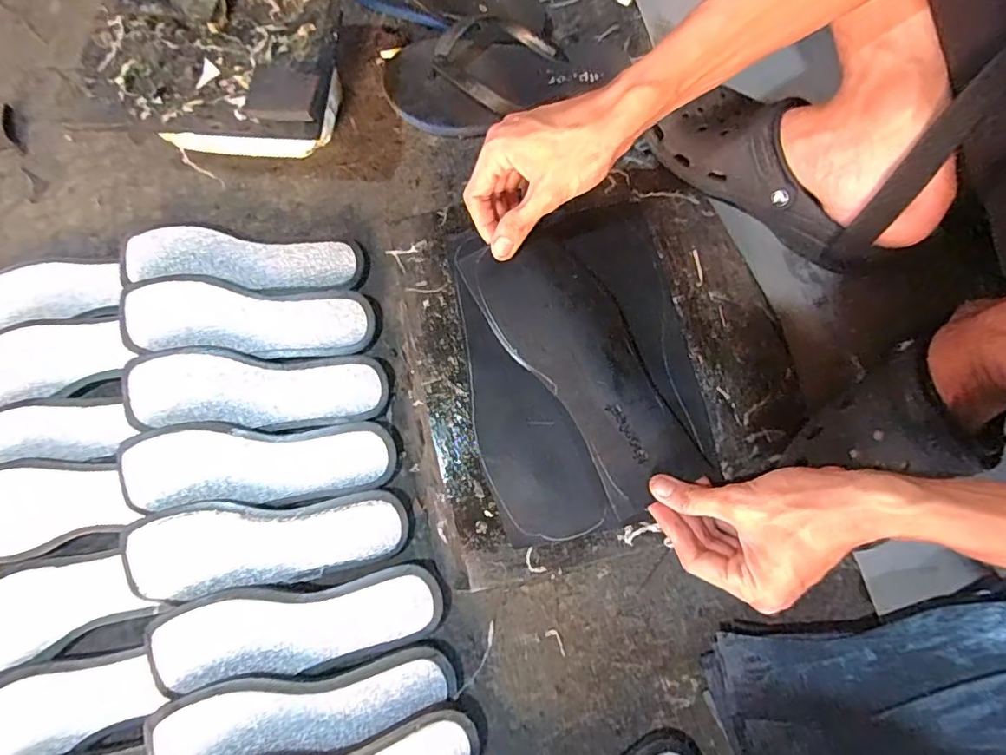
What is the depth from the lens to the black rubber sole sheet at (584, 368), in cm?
41.9
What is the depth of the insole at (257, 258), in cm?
51.3
